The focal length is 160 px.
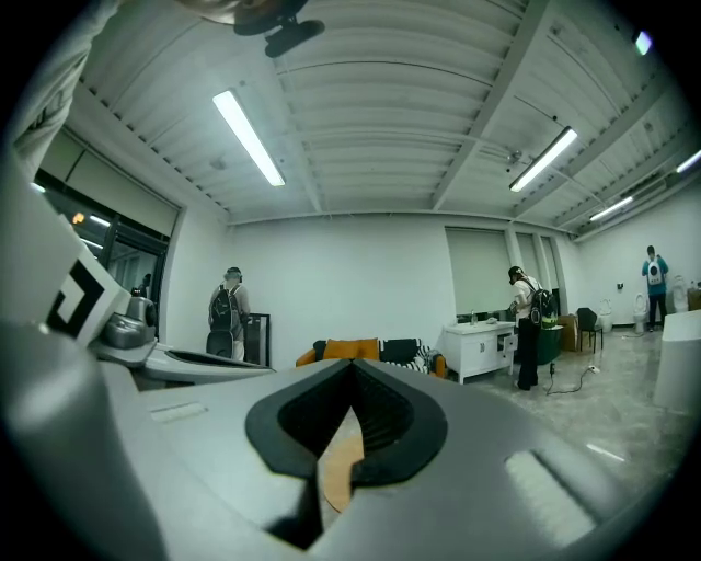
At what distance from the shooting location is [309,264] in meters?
2.60

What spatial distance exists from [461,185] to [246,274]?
3.80 metres

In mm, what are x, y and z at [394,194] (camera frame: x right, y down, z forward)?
(659, -1322, 2407)

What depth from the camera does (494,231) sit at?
2685 millimetres

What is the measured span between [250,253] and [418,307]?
3.01 m

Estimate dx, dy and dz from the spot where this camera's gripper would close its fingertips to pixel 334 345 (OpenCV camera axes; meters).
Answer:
(-0.233, 0.827, 1.965)

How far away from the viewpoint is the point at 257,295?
100.54 inches

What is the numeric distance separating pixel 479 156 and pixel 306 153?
6.907 feet

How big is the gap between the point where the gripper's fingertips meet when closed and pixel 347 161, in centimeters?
224.6

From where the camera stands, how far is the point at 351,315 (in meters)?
2.41

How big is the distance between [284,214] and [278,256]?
743 millimetres

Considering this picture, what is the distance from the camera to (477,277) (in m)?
2.53

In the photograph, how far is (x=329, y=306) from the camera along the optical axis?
245.4 centimetres

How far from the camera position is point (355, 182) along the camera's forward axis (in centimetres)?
216.3

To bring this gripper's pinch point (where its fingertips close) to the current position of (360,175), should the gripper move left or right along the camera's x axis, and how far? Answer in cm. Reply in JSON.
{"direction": "right", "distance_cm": 11.4}

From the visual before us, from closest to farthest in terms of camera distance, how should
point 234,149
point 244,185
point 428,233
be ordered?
point 234,149, point 244,185, point 428,233

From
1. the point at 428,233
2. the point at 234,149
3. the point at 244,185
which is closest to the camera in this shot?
the point at 234,149

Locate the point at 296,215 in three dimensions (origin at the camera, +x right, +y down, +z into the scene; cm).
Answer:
(-95.1, -106.0, 260.4)

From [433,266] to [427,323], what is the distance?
2.932 ft

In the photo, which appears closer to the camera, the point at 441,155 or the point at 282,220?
the point at 441,155

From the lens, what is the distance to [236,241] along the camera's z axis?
279.4cm

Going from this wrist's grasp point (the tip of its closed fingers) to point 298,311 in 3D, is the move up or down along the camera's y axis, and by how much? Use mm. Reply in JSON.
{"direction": "down", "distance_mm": 461}

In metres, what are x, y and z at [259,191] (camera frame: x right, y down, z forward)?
(-1.458, -1.356, 2.202)

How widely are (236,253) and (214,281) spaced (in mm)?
648

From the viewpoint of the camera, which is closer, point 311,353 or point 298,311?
point 311,353

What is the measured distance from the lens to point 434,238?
2577mm

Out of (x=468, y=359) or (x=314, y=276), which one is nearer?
(x=468, y=359)
